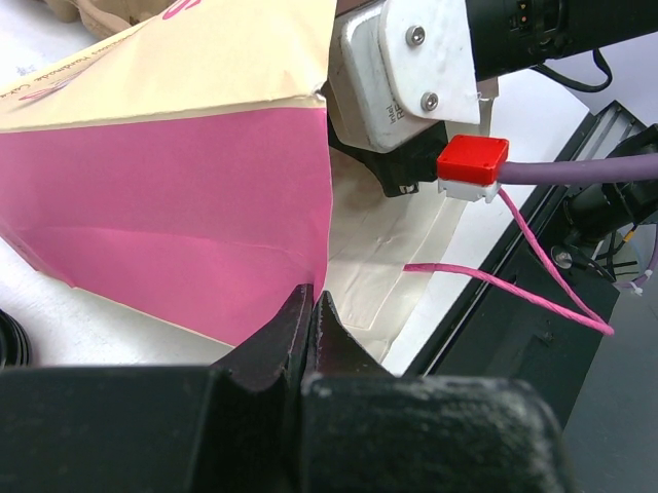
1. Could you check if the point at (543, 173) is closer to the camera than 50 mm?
no
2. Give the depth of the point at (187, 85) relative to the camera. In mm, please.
117 mm
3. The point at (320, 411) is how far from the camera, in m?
0.031 m
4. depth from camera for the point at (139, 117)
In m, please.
0.128 m
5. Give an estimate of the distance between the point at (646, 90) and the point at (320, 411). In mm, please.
840 mm
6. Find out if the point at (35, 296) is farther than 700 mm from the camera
no
